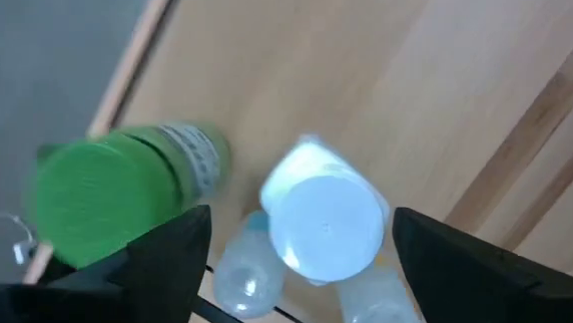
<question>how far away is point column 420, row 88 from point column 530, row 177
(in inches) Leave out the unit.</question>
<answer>3.2</answer>
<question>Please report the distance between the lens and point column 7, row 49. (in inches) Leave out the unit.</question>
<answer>30.6</answer>
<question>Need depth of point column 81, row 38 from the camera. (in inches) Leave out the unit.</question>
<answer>29.8</answer>
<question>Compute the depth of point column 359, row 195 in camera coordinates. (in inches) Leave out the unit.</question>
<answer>3.9</answer>
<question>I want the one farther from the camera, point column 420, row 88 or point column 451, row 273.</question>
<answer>point column 420, row 88</answer>
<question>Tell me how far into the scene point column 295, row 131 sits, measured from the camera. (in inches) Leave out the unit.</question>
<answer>7.7</answer>
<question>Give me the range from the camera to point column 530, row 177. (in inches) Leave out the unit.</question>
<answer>7.3</answer>
